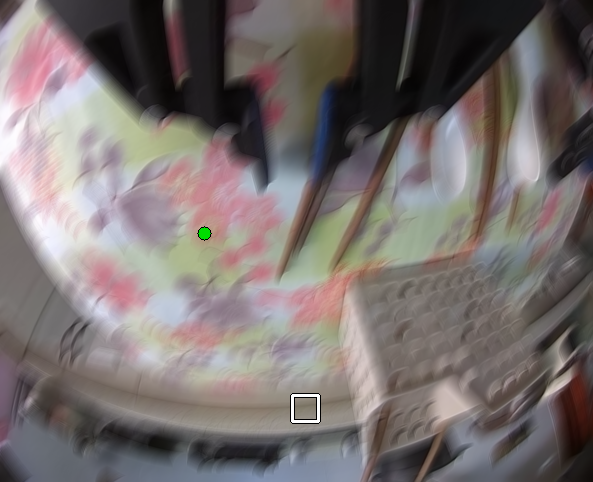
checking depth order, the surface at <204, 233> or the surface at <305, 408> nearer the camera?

surface at <204, 233>

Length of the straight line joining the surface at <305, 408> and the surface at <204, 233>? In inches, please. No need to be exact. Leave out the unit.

13

